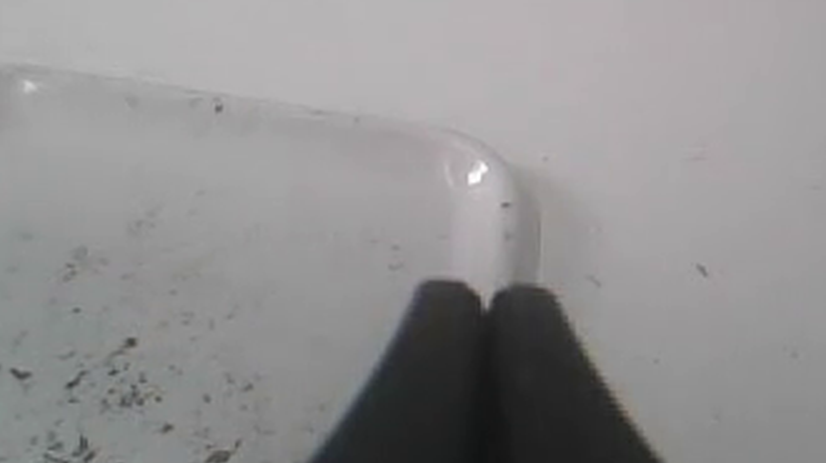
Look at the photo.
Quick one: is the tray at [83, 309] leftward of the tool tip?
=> yes
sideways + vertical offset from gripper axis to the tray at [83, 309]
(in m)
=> left: 0.105 meters, down: 0.109 meters
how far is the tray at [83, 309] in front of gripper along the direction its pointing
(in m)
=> 0.187 meters
